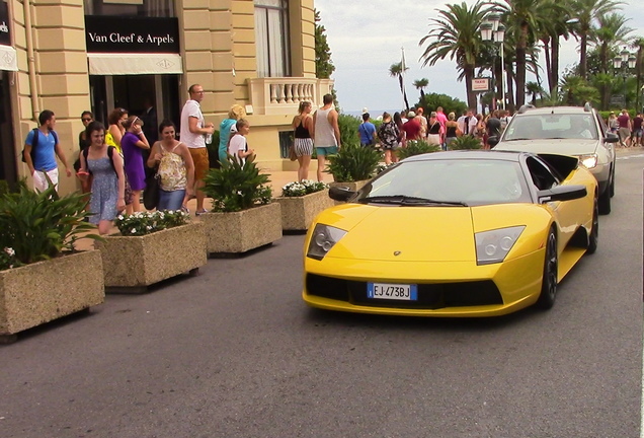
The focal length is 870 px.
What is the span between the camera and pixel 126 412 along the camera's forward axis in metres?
5.00

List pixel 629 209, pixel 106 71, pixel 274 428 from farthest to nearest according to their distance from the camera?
pixel 106 71
pixel 629 209
pixel 274 428

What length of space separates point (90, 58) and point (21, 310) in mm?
12731

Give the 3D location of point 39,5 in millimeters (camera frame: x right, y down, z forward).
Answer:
(-5582, -4219, 17125)

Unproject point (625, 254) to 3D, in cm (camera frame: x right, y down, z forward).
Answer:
(345, 41, 984)

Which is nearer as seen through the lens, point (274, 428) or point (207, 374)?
point (274, 428)

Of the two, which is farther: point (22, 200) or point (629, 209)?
point (629, 209)

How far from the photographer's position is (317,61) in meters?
62.2

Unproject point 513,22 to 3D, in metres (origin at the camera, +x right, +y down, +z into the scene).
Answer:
(12.34, -12.60, 55.62)

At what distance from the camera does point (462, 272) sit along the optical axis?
6.36 metres

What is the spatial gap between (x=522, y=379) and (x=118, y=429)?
2437 mm

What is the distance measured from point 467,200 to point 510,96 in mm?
54973

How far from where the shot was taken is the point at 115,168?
9.95 metres

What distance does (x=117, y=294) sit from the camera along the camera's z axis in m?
8.70

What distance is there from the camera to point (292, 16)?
82.3ft

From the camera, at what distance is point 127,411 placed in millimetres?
5016

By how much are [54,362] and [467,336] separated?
9.89ft

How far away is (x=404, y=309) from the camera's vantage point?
6441 mm

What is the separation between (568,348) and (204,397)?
2.58m

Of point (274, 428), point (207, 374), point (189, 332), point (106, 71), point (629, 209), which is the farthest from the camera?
point (106, 71)

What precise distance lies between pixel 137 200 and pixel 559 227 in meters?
6.59

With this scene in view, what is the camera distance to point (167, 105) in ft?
68.1

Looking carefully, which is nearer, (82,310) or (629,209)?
(82,310)
